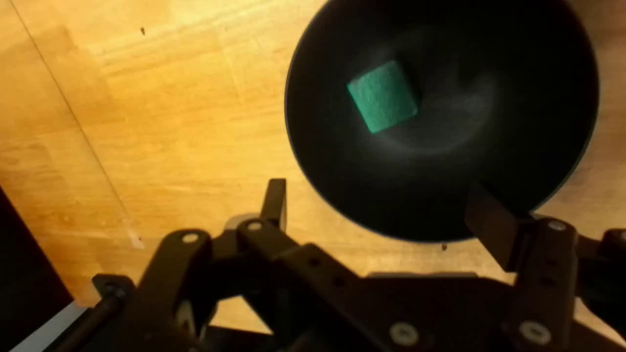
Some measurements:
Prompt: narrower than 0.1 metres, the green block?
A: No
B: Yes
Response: B

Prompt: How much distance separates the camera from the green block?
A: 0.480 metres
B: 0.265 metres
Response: B

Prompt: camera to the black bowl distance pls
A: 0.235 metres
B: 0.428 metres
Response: A

